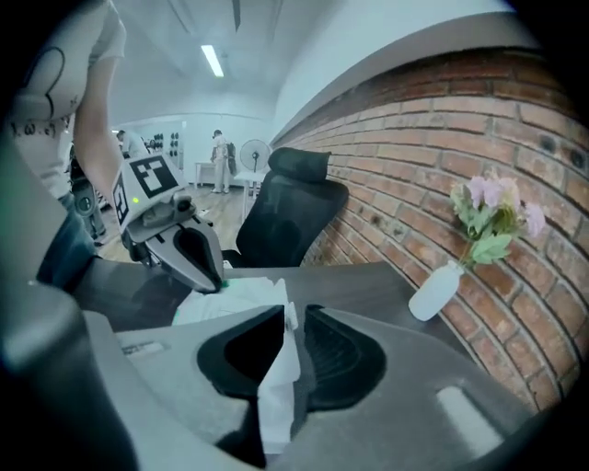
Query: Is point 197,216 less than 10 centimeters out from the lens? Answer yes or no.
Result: No.
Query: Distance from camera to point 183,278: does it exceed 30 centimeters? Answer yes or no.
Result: No.
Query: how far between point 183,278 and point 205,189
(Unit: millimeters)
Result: 4147 millimeters.
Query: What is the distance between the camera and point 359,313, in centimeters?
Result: 21.5 centimeters.
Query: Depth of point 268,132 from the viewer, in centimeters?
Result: 298.5 centimeters.
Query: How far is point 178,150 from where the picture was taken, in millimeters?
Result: 2640 millimeters.
